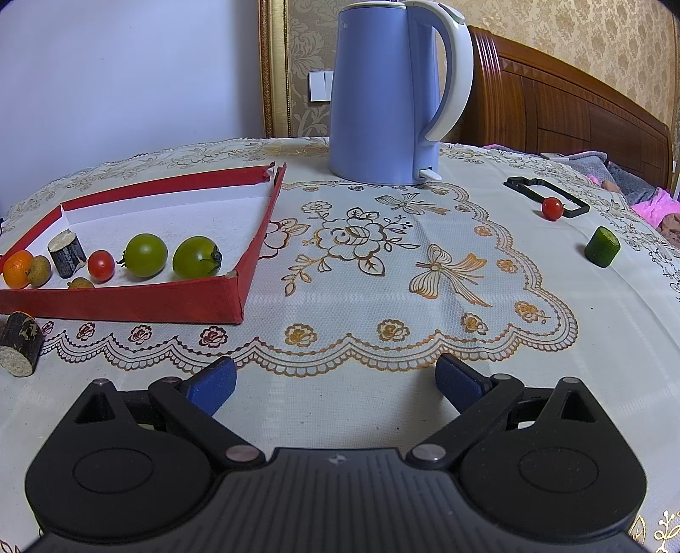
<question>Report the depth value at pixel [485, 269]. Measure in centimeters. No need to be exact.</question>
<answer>23 cm from the camera.</answer>
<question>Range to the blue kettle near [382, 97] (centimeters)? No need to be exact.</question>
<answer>It's about 31 cm away.</answer>
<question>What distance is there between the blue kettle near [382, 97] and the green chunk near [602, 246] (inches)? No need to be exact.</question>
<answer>Looks like 11 in.</answer>
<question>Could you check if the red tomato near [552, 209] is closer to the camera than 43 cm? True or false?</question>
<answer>True</answer>
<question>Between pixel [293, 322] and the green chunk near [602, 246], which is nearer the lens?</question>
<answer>Pixel [293, 322], by the look of it.</answer>
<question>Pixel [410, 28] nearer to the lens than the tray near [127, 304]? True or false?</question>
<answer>False</answer>
